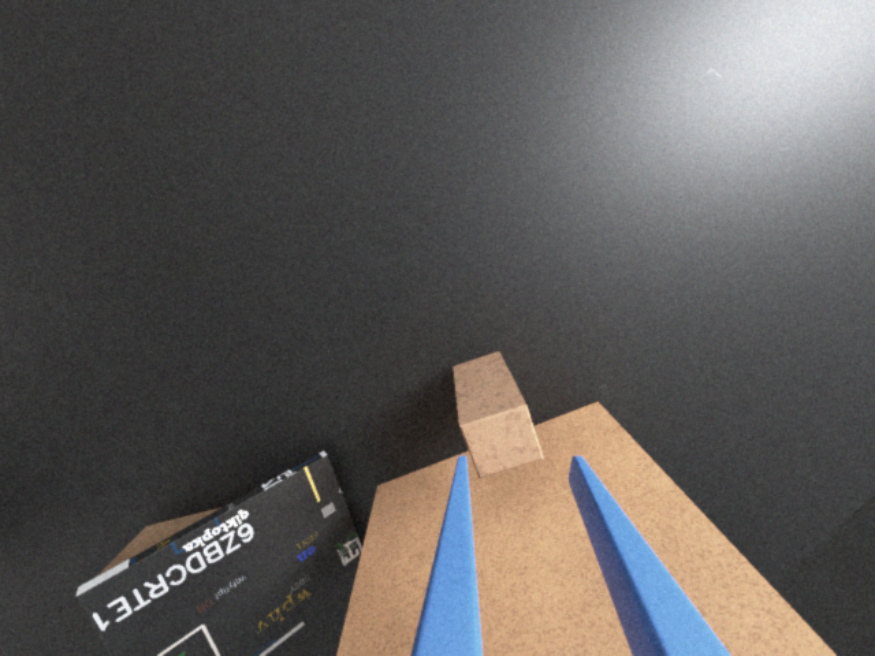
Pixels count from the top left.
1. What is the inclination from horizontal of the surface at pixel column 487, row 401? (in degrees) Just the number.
90
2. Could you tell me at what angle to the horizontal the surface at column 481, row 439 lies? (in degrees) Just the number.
0
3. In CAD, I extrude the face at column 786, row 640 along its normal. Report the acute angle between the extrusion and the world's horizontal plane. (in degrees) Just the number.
0
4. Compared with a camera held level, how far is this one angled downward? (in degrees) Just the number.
77
